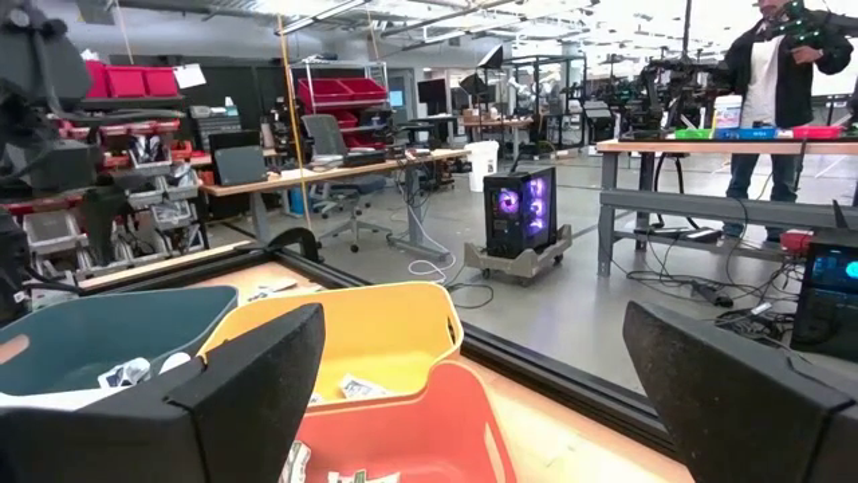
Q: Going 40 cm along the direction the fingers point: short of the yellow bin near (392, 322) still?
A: No.
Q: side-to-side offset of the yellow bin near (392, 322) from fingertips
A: Left: 5.1 cm.
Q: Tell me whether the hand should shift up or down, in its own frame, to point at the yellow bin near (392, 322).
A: Down.
